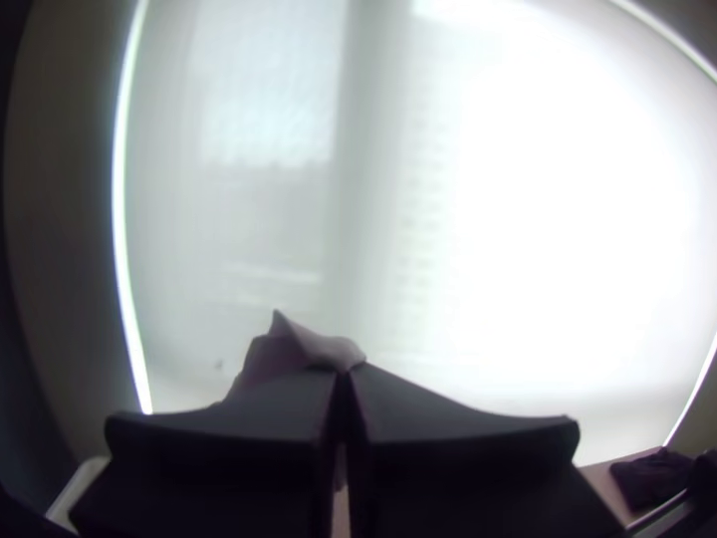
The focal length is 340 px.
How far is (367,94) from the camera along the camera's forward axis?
1.932 ft

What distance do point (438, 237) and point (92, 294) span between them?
0.854 meters

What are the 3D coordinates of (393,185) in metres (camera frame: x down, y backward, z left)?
(-0.155, -0.629, -0.067)

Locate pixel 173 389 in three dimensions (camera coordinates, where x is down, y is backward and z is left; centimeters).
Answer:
(30.6, -74.7, 46.8)

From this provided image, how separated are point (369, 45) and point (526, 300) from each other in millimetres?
608

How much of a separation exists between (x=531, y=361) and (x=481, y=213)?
364mm

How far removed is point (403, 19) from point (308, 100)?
26.1 centimetres

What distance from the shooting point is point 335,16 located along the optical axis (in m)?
0.549

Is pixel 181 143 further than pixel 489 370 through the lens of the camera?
No

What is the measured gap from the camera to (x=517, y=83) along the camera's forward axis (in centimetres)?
57.3

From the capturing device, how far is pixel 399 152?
615 mm

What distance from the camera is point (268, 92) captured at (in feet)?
1.926

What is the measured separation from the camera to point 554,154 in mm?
603

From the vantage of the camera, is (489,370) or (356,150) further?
(489,370)

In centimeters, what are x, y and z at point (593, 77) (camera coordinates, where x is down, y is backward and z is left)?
(-43.6, -55.5, -54.1)

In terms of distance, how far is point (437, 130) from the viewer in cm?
60.3

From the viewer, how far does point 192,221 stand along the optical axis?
64.6cm

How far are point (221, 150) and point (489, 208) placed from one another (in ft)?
1.766

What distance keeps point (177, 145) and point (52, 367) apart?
88.6 cm

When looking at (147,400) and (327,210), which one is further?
(147,400)

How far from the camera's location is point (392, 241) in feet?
2.140
